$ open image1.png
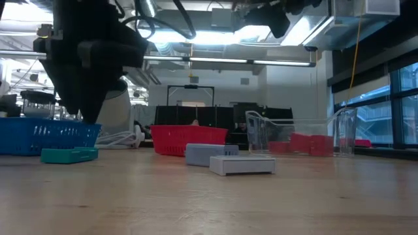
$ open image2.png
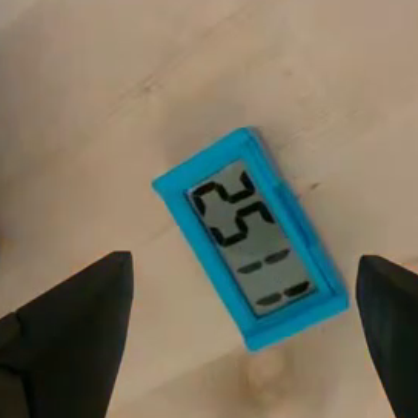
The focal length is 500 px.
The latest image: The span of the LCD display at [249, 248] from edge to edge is 1.4 inches.
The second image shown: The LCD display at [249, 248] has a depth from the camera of 6.1 inches.
